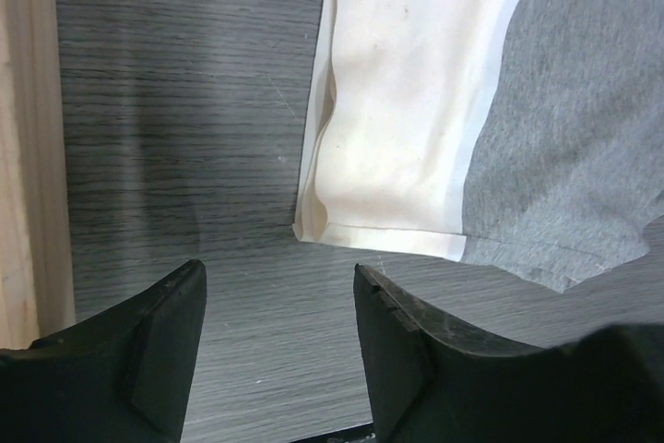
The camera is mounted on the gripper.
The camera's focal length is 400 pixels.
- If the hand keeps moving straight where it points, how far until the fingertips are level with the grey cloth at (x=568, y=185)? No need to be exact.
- 6 cm more.
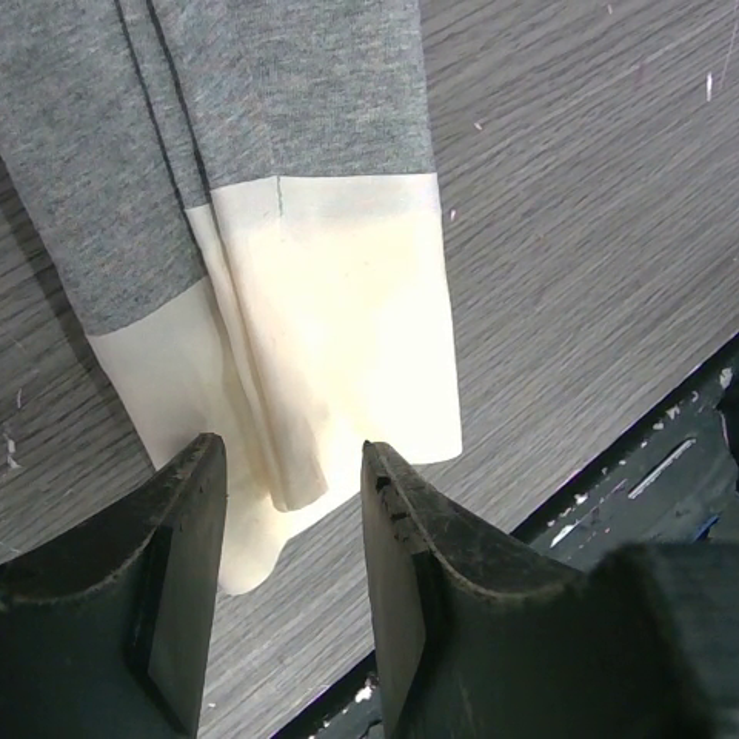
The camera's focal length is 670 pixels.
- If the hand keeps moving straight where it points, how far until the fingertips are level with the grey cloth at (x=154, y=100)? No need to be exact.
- 4 cm more.
